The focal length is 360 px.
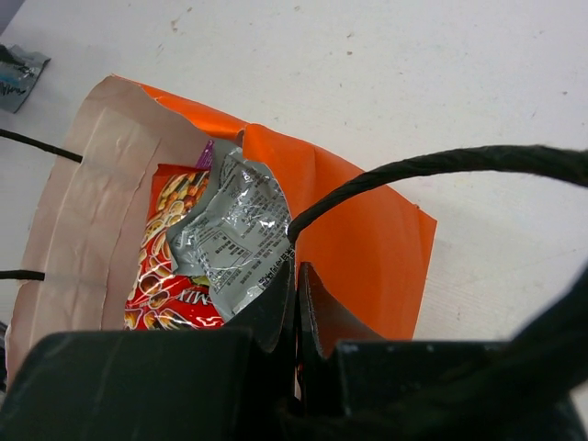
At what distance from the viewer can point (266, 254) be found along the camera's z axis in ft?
0.601

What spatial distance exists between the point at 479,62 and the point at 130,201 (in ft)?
1.351

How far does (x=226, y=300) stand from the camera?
0.589ft

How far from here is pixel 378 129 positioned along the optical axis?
16.67 inches

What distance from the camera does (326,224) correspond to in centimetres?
16.2

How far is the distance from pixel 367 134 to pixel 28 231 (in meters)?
0.461

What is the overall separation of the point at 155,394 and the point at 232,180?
0.574ft

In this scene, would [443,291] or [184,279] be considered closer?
[184,279]

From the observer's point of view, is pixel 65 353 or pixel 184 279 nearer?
pixel 65 353

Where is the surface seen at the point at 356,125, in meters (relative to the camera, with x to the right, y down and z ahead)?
(0.066, -0.120, 0.429)

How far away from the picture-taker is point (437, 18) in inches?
17.61

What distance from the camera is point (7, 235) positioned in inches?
19.00

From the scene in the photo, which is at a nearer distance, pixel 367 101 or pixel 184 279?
pixel 184 279

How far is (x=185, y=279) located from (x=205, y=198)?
45mm

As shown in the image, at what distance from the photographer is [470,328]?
351mm

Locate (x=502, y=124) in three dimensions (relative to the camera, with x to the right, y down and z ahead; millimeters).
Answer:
(223, -113, 397)

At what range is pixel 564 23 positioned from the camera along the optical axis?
1.360 feet
